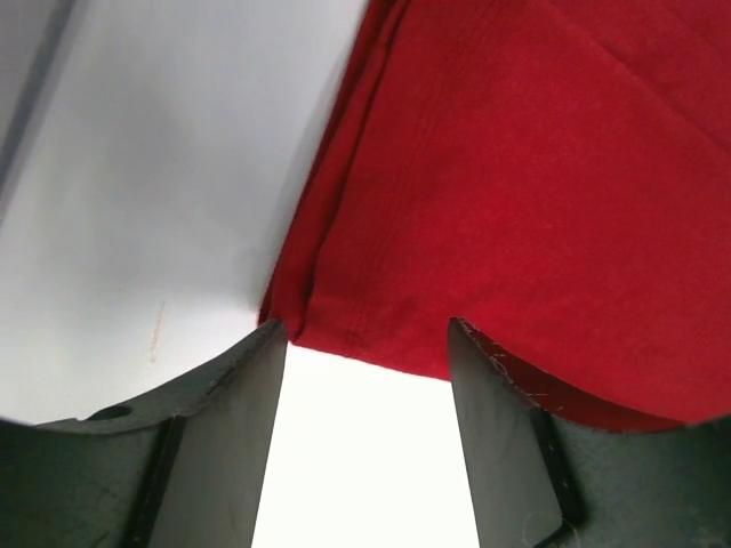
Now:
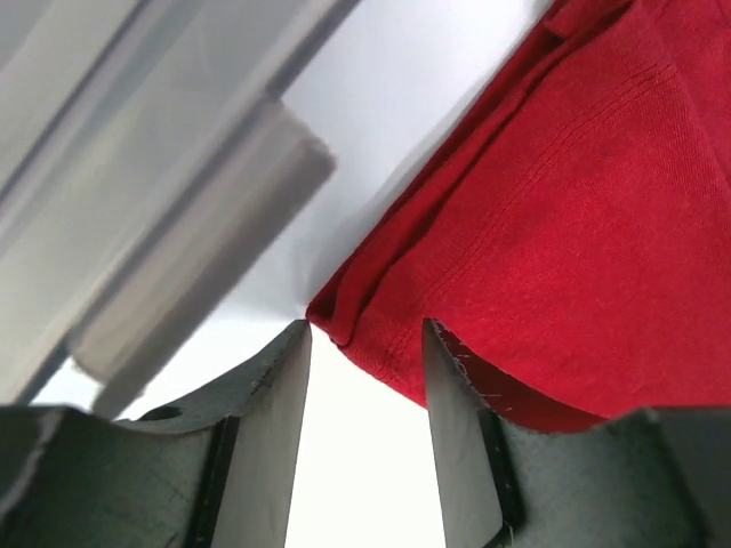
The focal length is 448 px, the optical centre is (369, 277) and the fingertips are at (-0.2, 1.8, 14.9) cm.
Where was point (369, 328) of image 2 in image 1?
[321, 313]
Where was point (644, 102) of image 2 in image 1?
[504, 20]
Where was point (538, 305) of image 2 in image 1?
[483, 245]
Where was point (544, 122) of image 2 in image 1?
[416, 71]
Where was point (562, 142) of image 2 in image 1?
[442, 83]
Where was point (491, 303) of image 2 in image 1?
[434, 256]
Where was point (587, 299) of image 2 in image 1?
[532, 225]
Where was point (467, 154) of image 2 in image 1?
[351, 126]
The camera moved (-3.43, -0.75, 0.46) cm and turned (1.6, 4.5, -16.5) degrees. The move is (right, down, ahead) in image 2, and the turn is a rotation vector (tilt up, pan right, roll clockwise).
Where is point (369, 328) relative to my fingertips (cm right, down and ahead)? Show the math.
Same point in image 1: (321, 313)
Lens distortion: small
Corrected for the turn = (321, 313) rotated by (-1.6, -4.5, 16.5) degrees = (275, 306)
Shift in x = 275 - 369 = -94 px
Pixels from centre = 275 - 369 = -94 px
Depth = (focal length · move right - pixels from centre · move ahead) / shift = (448 · (-3.43) - (-94) · 0.46) / (-94) = (-1536.64 - (-43.24)) / (-94) = -1493.4 / (-94) = 15.9 cm
Right of the camera = (x - centre x) · depth / focal length = (369 - 369) · 15.9 / 448 = 0.0 cm
Down from the camera = (y - centre y) · depth / focal length = (328 - 277) · 15.9 / 448 = 1.8 cm
Offset = (right, down, depth) - fingertips = (0.0, 1.8, 15.9) - (-0.2, 1.8, 14.9) = (0.2, 0.0, 1.0) cm
Between the fingers? maybe
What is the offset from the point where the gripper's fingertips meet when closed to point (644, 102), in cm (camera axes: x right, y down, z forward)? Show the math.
Same point in image 1: (504, 20)
Lens distortion: small
Corrected for the turn = (504, 20) rotated by (-1.6, -4.5, 16.5) degrees = (528, 84)
Shift in x = 528 - 644 = -116 px
Pixels from centre = 528 - 369 = 159 px
Depth = (focal length · move right - pixels from centre · move ahead) / shift = (448 · (-3.43) - 159 · 0.46) / (-116) = (-1536.64 - 73.14) / (-116) = -1609.78 / (-116) = 13.9 cm
Right of the camera ≈ 8.7 cm
Down from the camera ≈ -5.5 cm
Offset = (right, down, depth) - fingertips = (8.7, -5.5, 13.9) - (-0.2, 1.8, 14.9) = (8.9, -7.3, -1.0) cm
Between the fingers? no
